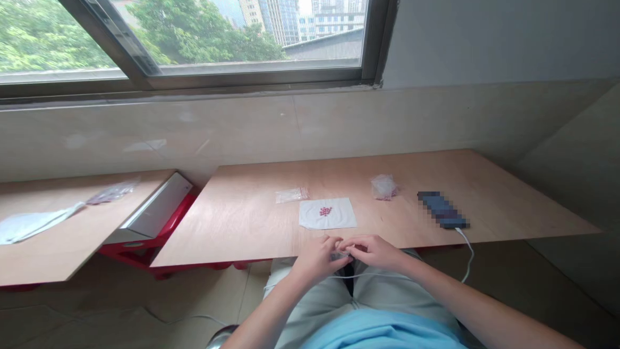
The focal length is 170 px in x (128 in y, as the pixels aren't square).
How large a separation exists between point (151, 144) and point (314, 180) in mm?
774

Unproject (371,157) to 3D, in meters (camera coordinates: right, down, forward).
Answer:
(0.295, -0.106, 0.791)

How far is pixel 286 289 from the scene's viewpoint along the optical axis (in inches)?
12.87

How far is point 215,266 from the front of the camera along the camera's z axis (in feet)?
3.407

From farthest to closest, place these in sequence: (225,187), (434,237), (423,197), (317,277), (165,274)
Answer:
(165,274) > (225,187) > (423,197) > (434,237) > (317,277)

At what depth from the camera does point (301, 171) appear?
2.505ft

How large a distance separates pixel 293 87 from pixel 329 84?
0.119 m

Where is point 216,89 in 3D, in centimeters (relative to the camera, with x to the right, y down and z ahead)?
(-30.2, -36.9, 58.9)

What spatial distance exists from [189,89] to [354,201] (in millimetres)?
729

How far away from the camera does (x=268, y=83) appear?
1.871ft

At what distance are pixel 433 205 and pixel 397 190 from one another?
4.95 inches

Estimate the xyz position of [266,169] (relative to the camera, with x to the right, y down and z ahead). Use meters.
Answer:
(-0.190, -0.028, 0.793)

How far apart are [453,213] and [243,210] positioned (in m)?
0.675

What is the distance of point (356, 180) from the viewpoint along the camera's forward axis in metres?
0.668

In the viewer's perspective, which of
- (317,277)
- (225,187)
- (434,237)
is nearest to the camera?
(317,277)

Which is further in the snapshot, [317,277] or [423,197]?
[423,197]

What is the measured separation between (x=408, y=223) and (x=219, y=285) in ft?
3.697

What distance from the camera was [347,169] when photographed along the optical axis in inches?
28.91

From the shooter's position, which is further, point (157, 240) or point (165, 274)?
point (165, 274)

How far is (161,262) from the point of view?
496mm

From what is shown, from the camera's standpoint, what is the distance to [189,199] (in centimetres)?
89.8

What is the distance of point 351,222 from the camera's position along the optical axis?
0.529 meters

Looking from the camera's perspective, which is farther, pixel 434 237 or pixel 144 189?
pixel 144 189
